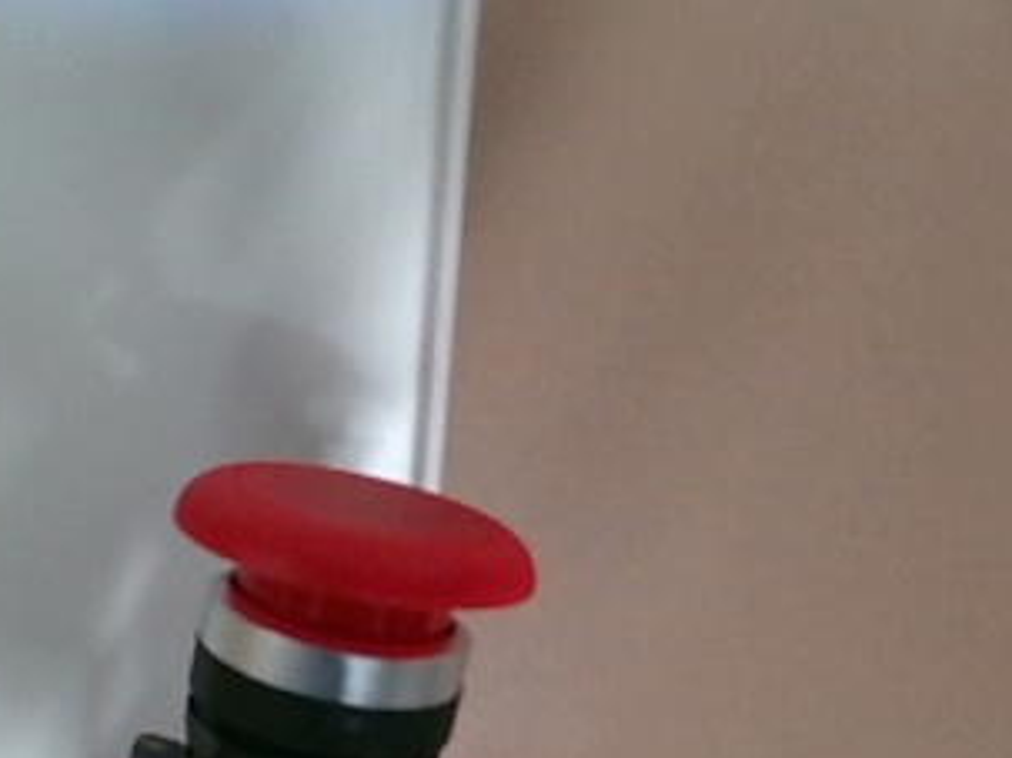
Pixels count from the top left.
**Question:** Tell me the distance from the viewpoint to the red button.
**Answer:** That's 13.4 cm.

**Question:** Next: overall length of the red button.
**Answer:** About 3.8 cm, I think.

